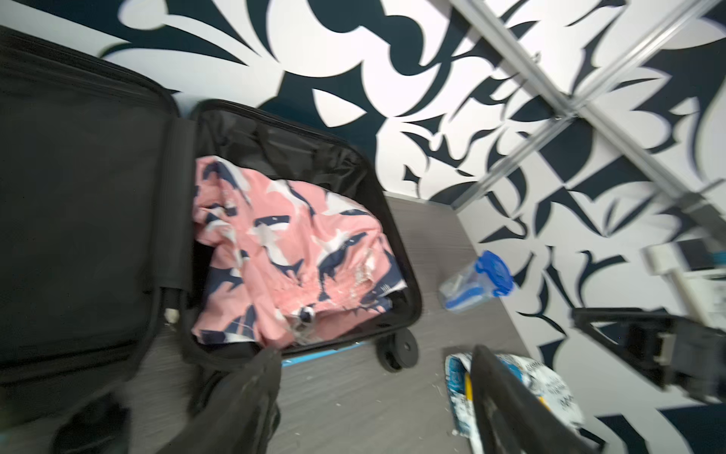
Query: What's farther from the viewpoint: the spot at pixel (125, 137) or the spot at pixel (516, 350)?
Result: The spot at pixel (516, 350)
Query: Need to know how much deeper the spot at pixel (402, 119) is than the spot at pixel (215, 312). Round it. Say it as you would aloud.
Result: Thirty-four centimetres
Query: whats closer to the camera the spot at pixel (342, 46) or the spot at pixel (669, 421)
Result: The spot at pixel (342, 46)
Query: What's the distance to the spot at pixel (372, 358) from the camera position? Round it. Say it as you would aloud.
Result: Forty-two centimetres
